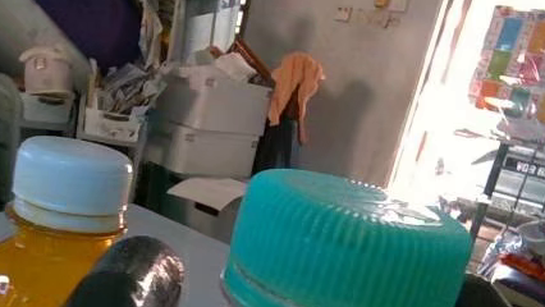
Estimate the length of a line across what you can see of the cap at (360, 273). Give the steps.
Real size ≈ 3.0 cm
Endpoints: (234, 231), (453, 304)
Size in pixels = √((453 − 234)² + (304 − 231)²) = 231 px
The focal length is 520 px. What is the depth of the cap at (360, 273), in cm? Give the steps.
Depth = focal length × real size ÷ size in pixels = 520 × 3.0 ÷ 231 = 6.8 cm
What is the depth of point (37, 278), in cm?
14.0
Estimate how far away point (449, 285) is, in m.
0.066
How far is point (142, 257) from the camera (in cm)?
8.7
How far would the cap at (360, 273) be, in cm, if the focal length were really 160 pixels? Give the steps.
Depth = focal length × real size ÷ size in pixels = 160 × 3.0 ÷ 231 = 2.1 cm
